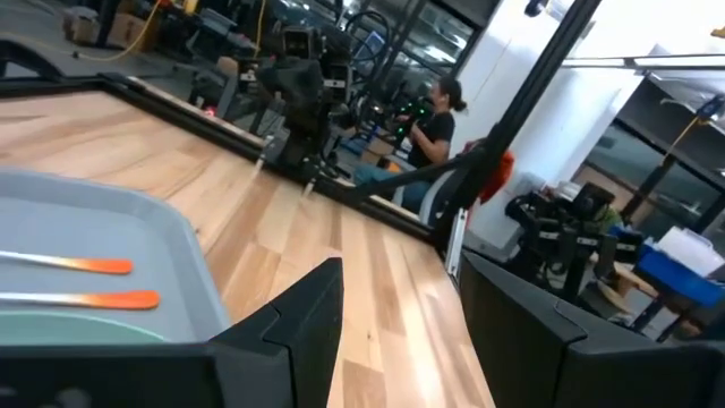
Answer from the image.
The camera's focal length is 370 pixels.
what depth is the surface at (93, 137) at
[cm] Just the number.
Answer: 50.0
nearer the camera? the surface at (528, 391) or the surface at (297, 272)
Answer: surface at (528, 391)
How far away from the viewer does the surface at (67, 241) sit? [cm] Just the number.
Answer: 31.5
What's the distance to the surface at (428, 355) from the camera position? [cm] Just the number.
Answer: 44.0
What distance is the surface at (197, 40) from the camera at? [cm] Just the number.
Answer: 409.1
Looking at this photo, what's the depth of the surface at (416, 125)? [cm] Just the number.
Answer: 224.4
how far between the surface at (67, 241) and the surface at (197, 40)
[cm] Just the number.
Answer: 453.8
